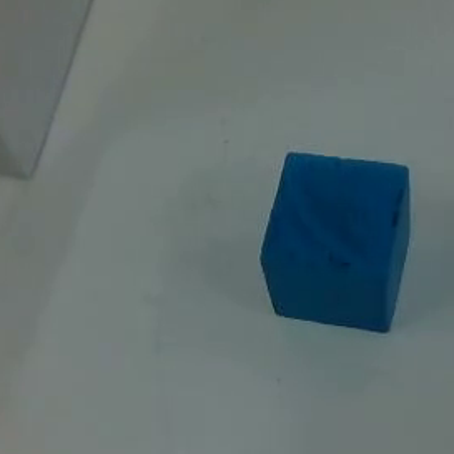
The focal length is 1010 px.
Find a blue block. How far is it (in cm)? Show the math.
Location: (338, 230)
Opposite edges: (323, 321), (348, 160)
Size in pixels = √((348 - 323)² + (321 - 160)²) = 163 px
Actual size ≈ 6.6 cm
Depth = focal length × actual size / size in pixels = 1010 × 6.6 / 163 = 40.9 cm
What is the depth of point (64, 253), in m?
0.45
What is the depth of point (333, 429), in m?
0.41
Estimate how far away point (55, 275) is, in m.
0.45
